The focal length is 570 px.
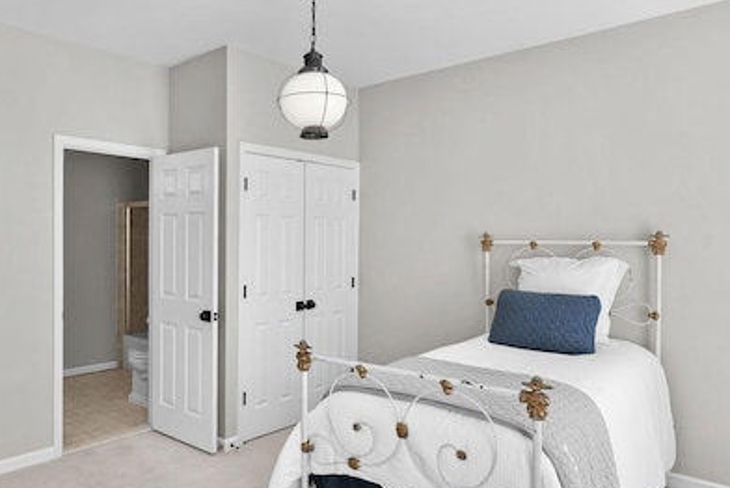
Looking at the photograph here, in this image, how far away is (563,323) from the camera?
3230 millimetres

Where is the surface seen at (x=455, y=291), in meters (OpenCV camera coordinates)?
(0.65, 0.36, 4.35)

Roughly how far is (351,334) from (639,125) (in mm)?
2616

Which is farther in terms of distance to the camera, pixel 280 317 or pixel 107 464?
pixel 280 317

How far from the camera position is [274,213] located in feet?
13.4

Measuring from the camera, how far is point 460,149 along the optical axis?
433 cm

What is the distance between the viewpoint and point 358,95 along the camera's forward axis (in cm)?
492

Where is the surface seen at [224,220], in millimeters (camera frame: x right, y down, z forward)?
(-963, -157, 3752)

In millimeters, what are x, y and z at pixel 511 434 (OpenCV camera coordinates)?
(492, 658, 2028)

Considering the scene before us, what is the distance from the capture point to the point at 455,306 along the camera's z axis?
4.34 meters

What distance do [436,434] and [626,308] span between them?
2.02m

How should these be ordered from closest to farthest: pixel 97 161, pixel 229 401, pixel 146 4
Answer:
pixel 146 4, pixel 229 401, pixel 97 161

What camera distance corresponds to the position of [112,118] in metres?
3.80

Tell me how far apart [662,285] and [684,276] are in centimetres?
12

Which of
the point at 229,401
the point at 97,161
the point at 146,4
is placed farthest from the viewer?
the point at 97,161

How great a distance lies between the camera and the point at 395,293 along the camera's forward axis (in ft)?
15.4

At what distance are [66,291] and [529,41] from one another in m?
4.80

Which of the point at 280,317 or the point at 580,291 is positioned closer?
the point at 580,291

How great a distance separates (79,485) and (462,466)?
2312mm

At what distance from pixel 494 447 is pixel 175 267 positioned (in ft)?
8.73

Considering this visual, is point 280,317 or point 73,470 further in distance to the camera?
point 280,317

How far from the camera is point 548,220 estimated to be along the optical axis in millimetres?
3949

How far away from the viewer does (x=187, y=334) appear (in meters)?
3.83
